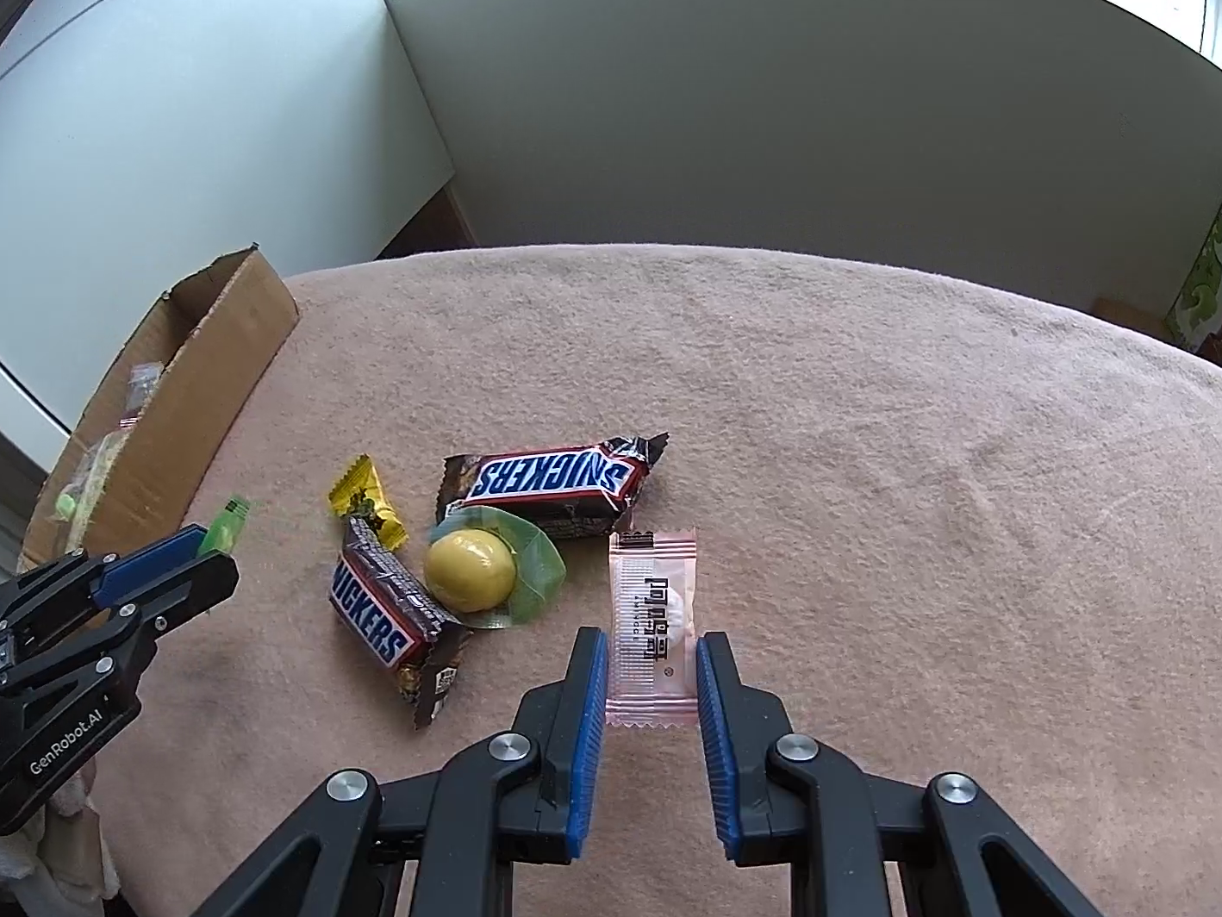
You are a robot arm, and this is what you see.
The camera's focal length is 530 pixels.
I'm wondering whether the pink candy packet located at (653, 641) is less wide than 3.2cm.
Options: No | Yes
Yes
